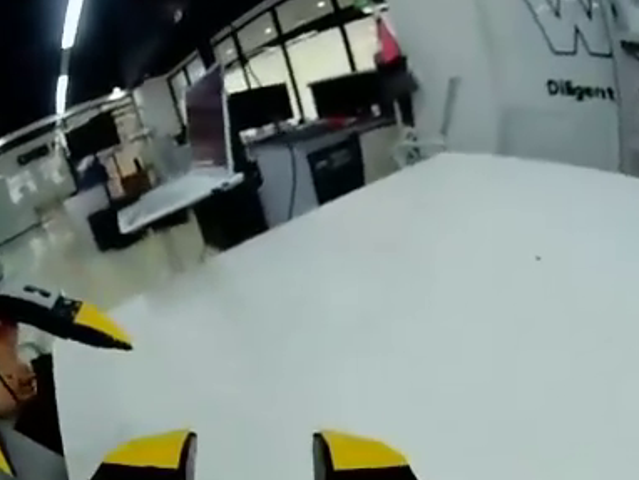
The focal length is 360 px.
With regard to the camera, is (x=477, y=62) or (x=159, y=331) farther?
(x=477, y=62)

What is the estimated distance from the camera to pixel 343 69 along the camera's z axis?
3422mm

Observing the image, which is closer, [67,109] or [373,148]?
[373,148]

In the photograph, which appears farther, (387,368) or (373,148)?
(373,148)

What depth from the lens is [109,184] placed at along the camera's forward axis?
3276mm

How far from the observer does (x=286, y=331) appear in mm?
390

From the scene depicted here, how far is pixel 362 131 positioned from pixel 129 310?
2.063 m

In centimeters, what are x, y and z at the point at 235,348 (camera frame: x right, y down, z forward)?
(-9.2, 12.2, 37.5)

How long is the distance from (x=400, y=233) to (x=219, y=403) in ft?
1.318

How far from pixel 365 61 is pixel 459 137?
175.9 cm

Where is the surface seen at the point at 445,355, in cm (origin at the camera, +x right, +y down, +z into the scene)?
(12.5, 10.7, 31.3)

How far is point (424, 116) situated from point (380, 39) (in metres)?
0.615

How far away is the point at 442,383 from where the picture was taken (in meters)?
0.282

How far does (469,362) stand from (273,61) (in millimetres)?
4480

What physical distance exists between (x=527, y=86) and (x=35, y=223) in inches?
230.10

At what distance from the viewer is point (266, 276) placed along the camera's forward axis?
525 millimetres

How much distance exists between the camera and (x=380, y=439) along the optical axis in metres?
0.241

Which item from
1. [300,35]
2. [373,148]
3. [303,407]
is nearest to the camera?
[303,407]

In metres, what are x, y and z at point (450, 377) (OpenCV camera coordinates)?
(0.122, 0.119, 0.286)

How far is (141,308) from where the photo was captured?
492 millimetres

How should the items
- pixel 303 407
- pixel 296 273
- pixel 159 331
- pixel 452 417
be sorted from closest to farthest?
1. pixel 452 417
2. pixel 303 407
3. pixel 159 331
4. pixel 296 273

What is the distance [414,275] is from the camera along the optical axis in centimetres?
45.6

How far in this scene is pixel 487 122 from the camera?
184.9cm
